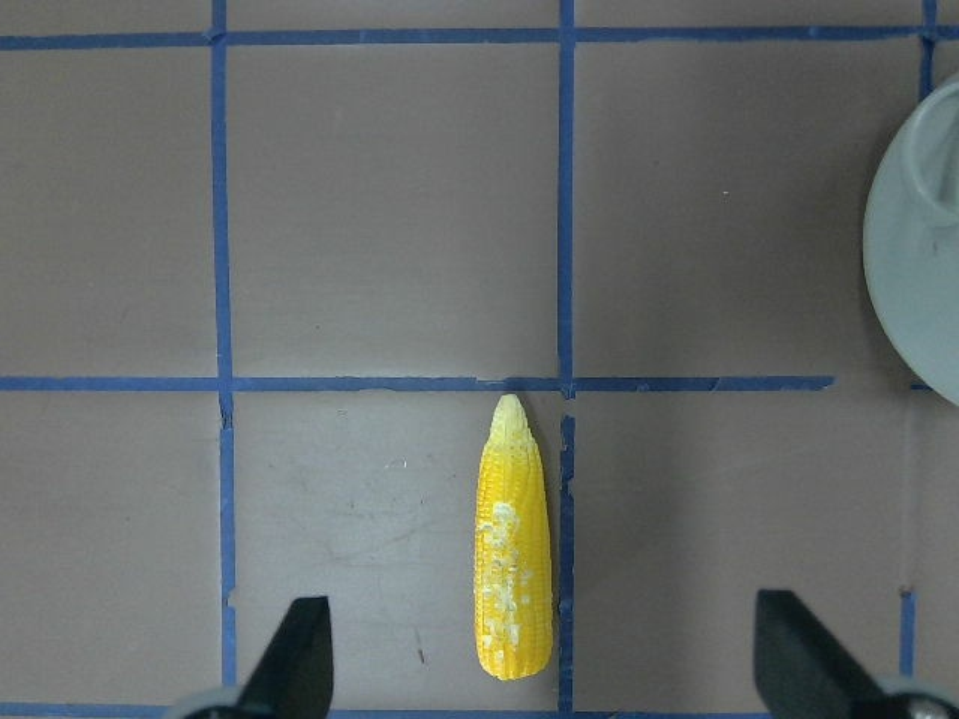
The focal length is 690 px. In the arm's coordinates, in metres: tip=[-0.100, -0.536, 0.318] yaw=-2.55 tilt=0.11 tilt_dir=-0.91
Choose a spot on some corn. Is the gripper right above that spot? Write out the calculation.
Corn: at (511, 560)
Where the gripper would land: (510, 447)
Error right in the picture: about -0.001 m
Error up in the picture: about -0.072 m
Picture right, in the arm's axes = (cos(yaw), sin(yaw)) = (cos(-2.55), sin(-2.55)) = (-0.830, -0.558)
Picture up, in the arm's axes = (-sin(yaw), cos(yaw)) = (0.558, -0.830)
Move = error right * picture right + error up * picture up = -0.001 * (-0.830, -0.558) + (-0.072) * (0.558, -0.830) = (-0.039, 0.060) m
Target = tip + move = (-0.100, -0.536) + (-0.039, 0.060) = (-0.139, -0.476) m
Distance to move = sqrt((-0.039)^2 + 0.060^2) = 0.072 m
Lined up (within 0.02 m)? 0.072 >= 0.02, so no
